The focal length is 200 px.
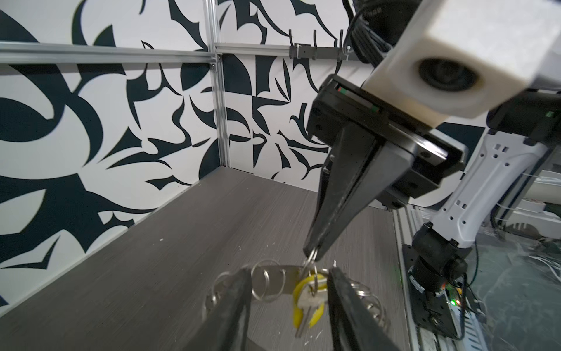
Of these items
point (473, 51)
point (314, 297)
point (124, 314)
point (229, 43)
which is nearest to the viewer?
point (473, 51)

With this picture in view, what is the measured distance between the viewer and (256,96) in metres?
0.771

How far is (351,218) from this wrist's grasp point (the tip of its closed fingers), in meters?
0.049

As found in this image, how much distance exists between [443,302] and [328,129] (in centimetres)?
49.6

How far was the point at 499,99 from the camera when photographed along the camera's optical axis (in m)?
0.064

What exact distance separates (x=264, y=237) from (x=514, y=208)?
29.84 inches

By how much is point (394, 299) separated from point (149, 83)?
808mm

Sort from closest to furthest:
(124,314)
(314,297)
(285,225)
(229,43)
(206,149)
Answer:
(314,297) → (124,314) → (285,225) → (229,43) → (206,149)

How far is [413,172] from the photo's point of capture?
137 millimetres

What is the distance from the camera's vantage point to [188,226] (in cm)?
57.2

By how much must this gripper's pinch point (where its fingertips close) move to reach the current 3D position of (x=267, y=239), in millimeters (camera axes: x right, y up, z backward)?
(-55, -137, -452)

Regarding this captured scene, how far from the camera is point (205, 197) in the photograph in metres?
0.692

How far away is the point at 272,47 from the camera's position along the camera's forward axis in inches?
25.97

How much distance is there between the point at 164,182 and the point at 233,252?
364 mm

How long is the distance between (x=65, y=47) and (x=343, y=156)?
568 mm

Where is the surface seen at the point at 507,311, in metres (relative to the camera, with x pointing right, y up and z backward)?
(0.459, -0.284, -0.410)

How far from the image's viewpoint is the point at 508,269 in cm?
49.9

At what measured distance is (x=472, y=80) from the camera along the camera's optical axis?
0.065 m

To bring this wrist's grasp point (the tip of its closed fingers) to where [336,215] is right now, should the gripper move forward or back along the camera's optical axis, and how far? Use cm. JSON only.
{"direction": "forward", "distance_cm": 2.1}

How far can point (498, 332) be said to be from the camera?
0.376m

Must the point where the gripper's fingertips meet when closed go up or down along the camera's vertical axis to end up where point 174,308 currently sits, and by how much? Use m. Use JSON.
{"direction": "down", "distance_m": 0.209}

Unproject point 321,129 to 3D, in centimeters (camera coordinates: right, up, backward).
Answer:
(2.6, 2.7, -15.1)

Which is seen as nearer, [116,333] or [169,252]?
[116,333]

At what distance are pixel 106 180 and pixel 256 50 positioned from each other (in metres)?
0.576

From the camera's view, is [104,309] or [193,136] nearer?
[104,309]

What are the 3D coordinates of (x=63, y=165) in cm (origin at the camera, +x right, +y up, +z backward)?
(-49.1, 0.2, -42.7)

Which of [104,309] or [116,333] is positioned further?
[104,309]
